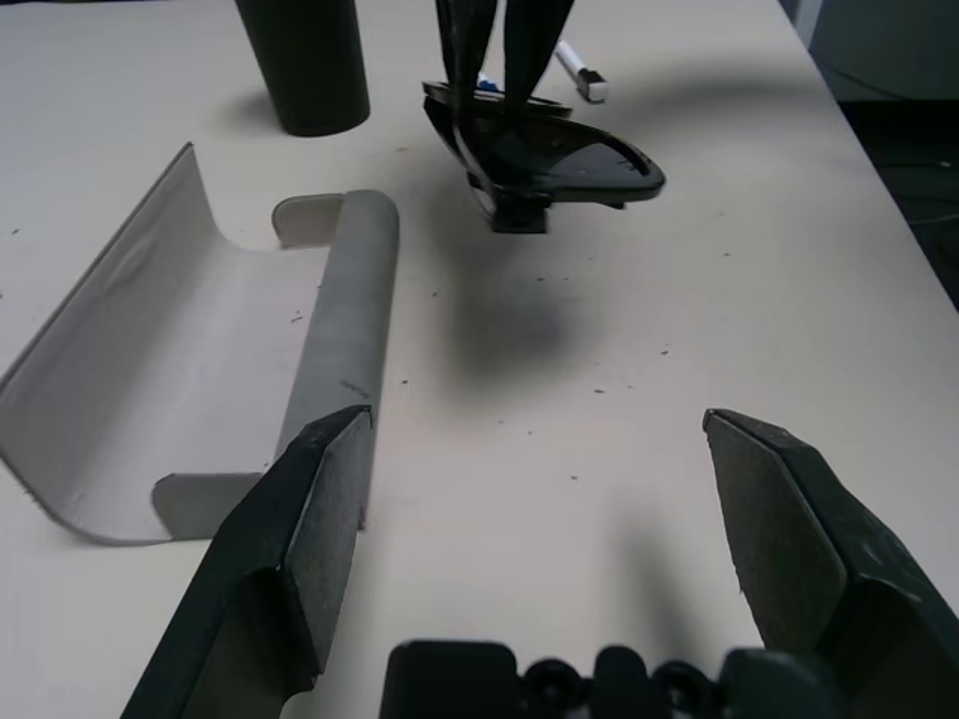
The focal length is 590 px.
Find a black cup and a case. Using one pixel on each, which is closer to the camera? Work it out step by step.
Black cup: pixel (306, 60), depth ≈ 34.5 cm
Case: pixel (179, 375), depth ≈ 21.7 cm
Comparison: 21.7 < 34.5
Answer: case
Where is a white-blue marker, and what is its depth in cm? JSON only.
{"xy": [577, 66], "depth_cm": 40.4}
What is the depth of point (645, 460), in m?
0.178
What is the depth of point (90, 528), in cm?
16.6
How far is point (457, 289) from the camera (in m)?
0.247
